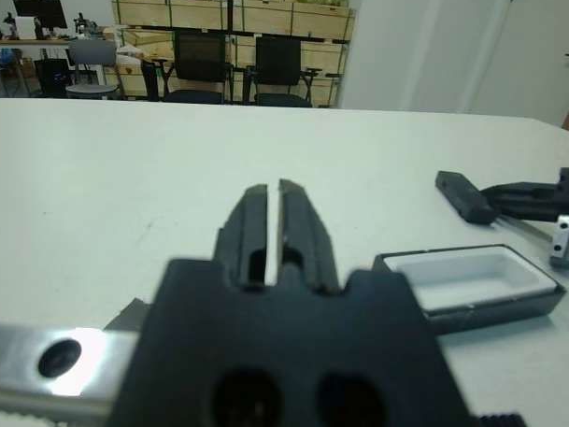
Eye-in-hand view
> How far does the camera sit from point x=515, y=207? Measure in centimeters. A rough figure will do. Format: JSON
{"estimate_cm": 27}
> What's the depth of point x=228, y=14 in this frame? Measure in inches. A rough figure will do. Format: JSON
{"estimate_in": 92}
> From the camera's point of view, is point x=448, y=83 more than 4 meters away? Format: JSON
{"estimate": false}
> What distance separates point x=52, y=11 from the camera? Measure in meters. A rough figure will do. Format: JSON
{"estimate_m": 2.64}
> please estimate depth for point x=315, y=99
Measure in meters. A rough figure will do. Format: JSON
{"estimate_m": 2.58}
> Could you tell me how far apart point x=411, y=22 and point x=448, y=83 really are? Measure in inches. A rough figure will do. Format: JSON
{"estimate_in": 24}
